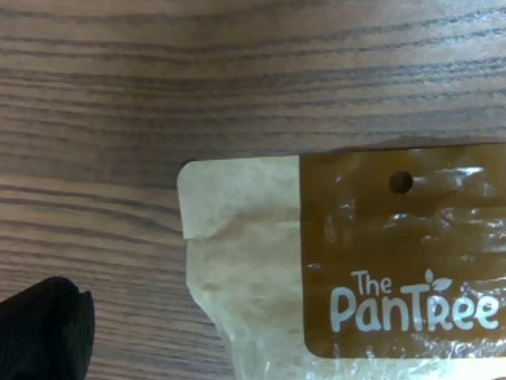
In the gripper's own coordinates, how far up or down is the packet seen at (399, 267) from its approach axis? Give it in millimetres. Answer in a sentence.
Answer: Move 38 mm down.
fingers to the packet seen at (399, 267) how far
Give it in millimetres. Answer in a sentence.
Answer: It's 72 mm.
